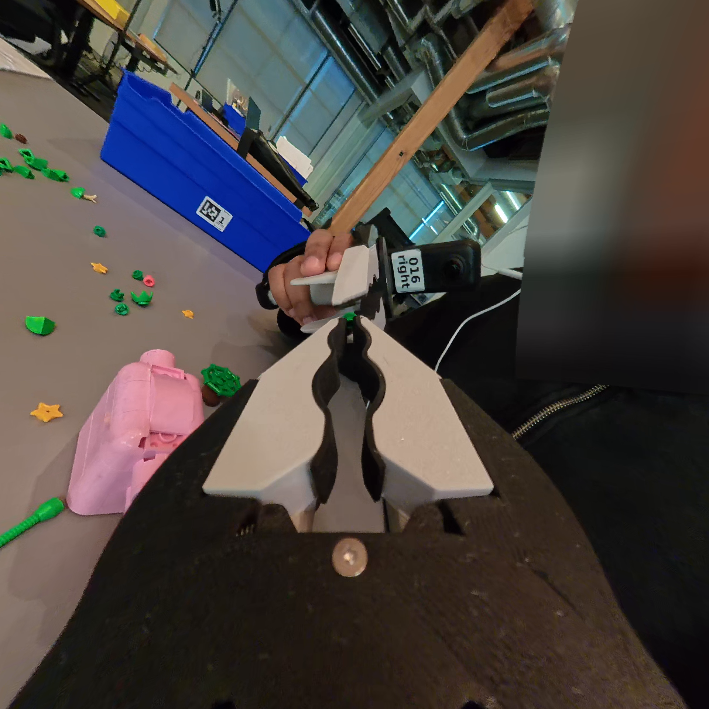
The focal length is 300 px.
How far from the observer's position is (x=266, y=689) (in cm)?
3.8

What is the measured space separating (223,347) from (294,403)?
0.210 metres

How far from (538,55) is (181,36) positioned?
5922 millimetres

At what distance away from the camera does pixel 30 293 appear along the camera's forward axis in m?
0.174

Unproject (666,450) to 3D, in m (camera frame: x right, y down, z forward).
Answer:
(0.192, 0.059, 0.183)

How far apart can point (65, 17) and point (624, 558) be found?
9.236 feet

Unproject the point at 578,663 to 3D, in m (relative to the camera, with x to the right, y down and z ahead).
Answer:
(0.030, 0.041, 0.040)

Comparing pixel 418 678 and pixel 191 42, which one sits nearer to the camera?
pixel 418 678

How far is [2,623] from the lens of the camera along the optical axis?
0.090m

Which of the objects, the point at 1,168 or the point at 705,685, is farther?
the point at 1,168

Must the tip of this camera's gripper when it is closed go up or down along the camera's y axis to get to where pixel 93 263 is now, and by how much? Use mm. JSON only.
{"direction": "up", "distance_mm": 54}

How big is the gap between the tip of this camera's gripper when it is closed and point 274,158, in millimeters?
1642

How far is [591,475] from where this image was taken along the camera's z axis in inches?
7.74

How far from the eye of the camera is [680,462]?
0.579 ft

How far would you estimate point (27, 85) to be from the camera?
0.374 m

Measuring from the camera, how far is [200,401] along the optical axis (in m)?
0.139

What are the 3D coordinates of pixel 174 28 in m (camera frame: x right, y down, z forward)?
(-2.919, -5.280, 4.814)

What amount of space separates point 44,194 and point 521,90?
3175 mm

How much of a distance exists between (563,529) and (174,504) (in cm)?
7.8

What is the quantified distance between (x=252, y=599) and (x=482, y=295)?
389mm

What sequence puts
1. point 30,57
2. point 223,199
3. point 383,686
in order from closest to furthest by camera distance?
point 383,686 → point 223,199 → point 30,57

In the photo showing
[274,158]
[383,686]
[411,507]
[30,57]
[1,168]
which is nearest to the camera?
[383,686]

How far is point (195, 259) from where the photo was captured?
359mm

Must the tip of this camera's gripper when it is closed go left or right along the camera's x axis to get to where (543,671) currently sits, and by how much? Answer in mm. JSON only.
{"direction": "right", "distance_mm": 25}

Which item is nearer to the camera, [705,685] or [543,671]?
[543,671]

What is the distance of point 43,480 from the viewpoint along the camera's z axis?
4.70 inches

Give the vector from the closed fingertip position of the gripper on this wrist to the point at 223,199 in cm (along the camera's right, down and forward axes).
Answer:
(-18.5, -20.4, 26.7)
